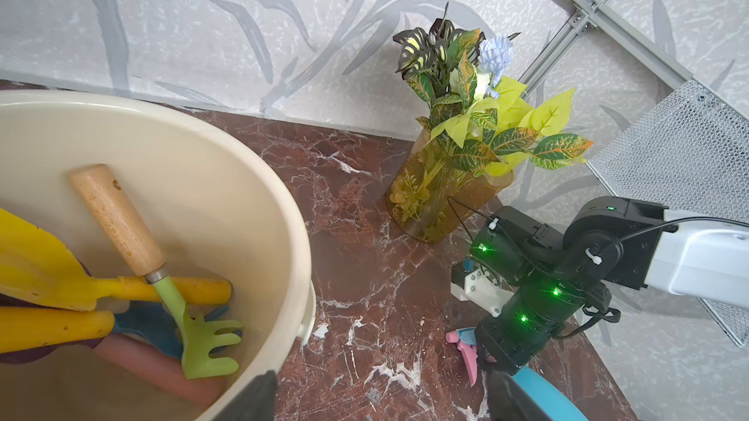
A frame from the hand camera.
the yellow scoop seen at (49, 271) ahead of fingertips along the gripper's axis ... 8.7 centimeters
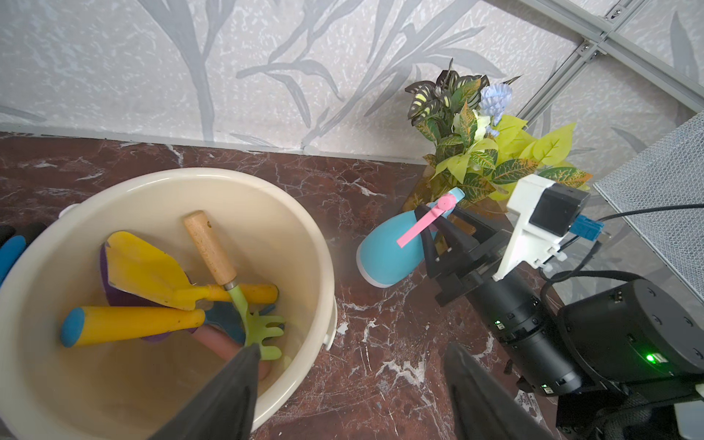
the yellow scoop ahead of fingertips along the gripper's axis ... 11.7 centimeters
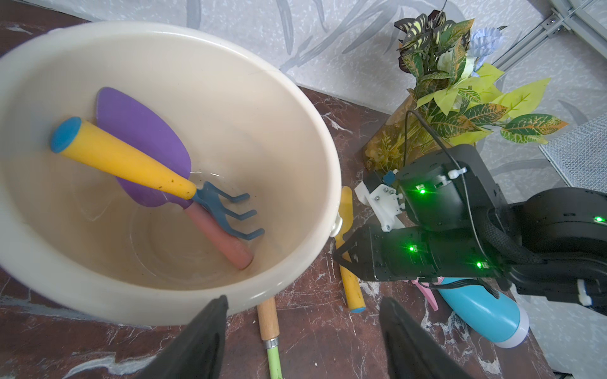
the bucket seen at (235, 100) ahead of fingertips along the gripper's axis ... 18.8 centimeters
